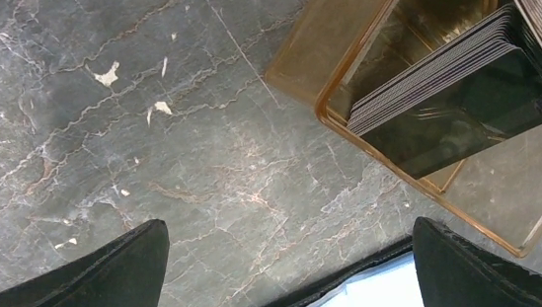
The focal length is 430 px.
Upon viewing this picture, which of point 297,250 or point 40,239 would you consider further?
point 297,250

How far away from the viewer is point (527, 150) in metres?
0.29

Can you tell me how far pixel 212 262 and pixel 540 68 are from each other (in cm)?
17.8

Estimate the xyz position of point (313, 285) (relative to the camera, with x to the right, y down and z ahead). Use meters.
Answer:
(0.026, 0.081, 0.255)

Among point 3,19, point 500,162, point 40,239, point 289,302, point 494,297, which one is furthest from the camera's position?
point 500,162

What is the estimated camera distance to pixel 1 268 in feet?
0.61

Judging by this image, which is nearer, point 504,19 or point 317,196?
point 504,19

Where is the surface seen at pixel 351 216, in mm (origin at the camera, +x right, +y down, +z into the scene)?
(48, 38, 249)

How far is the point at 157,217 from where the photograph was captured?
0.672 feet

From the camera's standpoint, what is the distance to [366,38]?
14.2 centimetres

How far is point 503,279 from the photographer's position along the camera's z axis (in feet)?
0.28

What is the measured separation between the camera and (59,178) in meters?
0.18

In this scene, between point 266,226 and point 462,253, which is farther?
point 266,226

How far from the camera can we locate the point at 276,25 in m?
0.20

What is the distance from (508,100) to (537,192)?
6.45 inches

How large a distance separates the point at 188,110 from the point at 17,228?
8.7 centimetres

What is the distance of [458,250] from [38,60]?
0.16 meters

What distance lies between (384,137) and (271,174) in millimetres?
61

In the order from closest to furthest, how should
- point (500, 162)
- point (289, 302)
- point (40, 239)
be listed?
point (40, 239) → point (289, 302) → point (500, 162)

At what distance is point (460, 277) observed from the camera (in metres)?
0.10

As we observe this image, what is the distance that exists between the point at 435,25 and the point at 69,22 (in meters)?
0.17

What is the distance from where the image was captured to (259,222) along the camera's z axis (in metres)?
0.23

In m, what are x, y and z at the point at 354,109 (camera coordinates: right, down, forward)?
(0.043, -0.023, 0.219)
